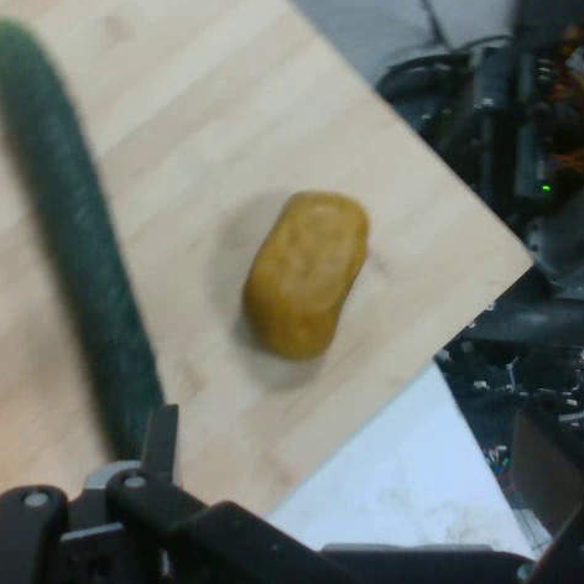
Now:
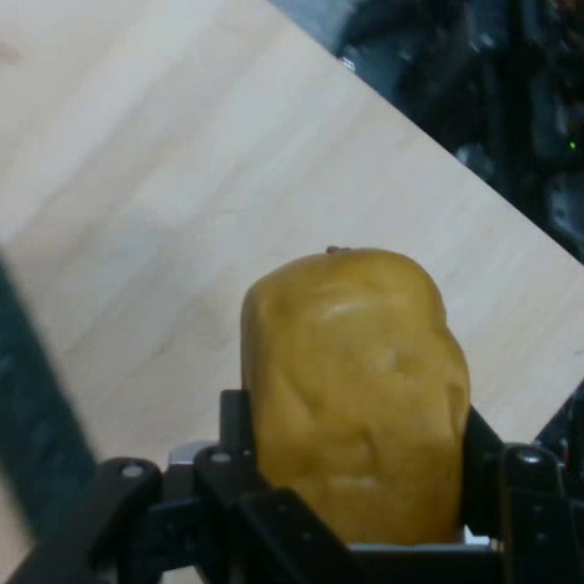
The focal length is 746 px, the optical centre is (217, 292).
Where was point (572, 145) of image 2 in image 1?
[546, 187]
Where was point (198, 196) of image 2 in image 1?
[236, 142]
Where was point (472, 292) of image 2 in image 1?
[419, 234]
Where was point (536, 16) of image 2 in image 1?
[528, 85]
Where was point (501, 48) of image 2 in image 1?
[499, 108]
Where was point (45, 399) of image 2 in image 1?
[114, 248]
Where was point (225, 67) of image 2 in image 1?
[267, 60]
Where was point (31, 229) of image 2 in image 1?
[118, 149]
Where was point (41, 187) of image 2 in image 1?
[129, 122]
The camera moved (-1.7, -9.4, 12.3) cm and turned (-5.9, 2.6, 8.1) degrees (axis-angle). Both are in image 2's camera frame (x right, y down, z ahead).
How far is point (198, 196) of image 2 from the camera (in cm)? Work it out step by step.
In image 1: (236, 142)
Lens distortion: small
Without the rotation = (236, 142) rotated by (5.9, -2.6, -8.1) degrees = (175, 61)
Parallax in y = 61 − 196 = -135 px
Pixels from centre = 61 − 292 = -231 px
Depth = (focal length × move down − pixels from centre × move ahead) ÷ parallax = (746 × (-9.4) − (-231) × 12.3) ÷ (-135) = (-7012.4 − (-2841.3)) ÷ (-135) = -4171.1 ÷ (-135) = 30.9 cm
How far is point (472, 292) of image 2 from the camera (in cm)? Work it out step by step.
In image 1: (419, 234)
Lens distortion: small
Without the rotation = (419, 234) rotated by (5.9, -2.6, -8.1) degrees = (370, 131)
Parallax in y = 131 − 292 = -161 px
Pixels from centre = 131 − 292 = -161 px
Depth = (focal length × move down − pixels from centre × move ahead) ÷ parallax = (746 × (-9.4) − (-161) × 12.3) ÷ (-161) = (-7012.4 − (-1980.3)) ÷ (-161) = -5032.1 ÷ (-161) = 31.3 cm
